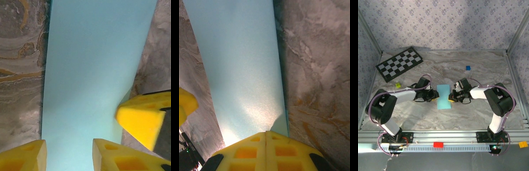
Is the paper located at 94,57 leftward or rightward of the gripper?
Right
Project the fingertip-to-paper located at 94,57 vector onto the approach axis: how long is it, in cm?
4.9 centimetres
